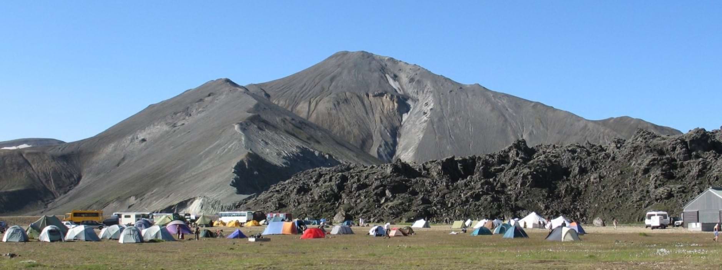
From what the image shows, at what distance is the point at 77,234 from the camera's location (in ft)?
171

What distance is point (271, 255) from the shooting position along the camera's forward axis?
123 ft

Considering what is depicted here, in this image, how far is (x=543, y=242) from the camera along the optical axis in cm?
4619

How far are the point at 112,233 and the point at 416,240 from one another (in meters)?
20.3

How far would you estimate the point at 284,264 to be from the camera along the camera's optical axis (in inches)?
1244

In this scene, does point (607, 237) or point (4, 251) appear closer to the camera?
point (4, 251)

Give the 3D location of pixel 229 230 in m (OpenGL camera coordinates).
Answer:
(-12.46, -9.07, -76.25)

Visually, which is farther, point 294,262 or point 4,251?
point 4,251

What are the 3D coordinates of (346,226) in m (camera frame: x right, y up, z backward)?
(-1.20, -7.52, -65.88)

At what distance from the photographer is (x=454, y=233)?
63.6 meters

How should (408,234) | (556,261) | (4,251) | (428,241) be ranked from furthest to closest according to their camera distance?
1. (408,234)
2. (428,241)
3. (4,251)
4. (556,261)

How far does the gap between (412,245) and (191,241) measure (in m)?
15.2

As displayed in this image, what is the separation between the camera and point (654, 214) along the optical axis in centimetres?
7556

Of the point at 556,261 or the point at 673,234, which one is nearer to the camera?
the point at 556,261

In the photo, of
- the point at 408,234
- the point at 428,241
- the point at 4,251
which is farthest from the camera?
the point at 408,234

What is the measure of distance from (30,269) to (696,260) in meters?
25.3

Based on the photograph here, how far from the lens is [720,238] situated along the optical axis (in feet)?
165

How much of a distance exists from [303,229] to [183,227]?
38.5 feet

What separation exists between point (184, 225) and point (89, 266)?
28.8m

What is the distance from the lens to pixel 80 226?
53312mm

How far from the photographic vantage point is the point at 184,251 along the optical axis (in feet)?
134

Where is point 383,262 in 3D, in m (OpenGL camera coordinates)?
(0.91, -5.22, -33.00)

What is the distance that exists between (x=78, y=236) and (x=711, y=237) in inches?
1596
